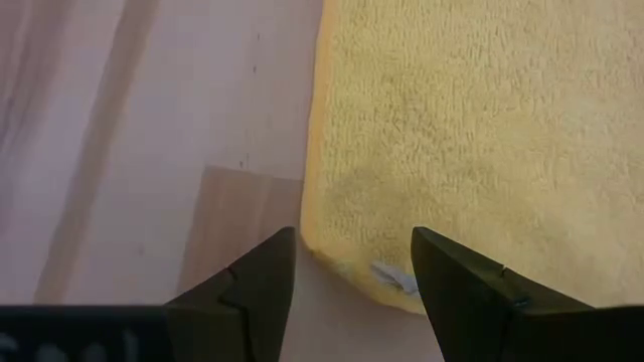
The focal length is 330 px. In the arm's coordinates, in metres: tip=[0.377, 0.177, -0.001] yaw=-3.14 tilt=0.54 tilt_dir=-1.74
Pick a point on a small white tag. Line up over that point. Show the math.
Small white tag: pixel (391, 277)
Going straight down, the gripper lands at: (348, 238)
Error right in the image ≈ 0.015 m
Error up in the image ≈ -0.014 m
Image right, in the arm's axes = (cos(yaw), sin(yaw)) = (cos(-3.14), sin(-3.14)) = (-1.000, -0.002)
Image up, in the arm's axes = (-sin(yaw), cos(yaw)) = (0.002, -1.000)
Move = error right × image right + error up × image up = 0.015 × (-1.000, -0.002) + (-0.014) × (0.002, -1.000) = (-0.015, 0.014) m
Target = tip + move = (0.377, 0.177) + (-0.015, 0.014) = (0.362, 0.191) m
Distance to move = √((-0.015)² + 0.014²) = 0.021 m
Lined up already (within 0.02 m)? 0.021 ≥ 0.02, so no
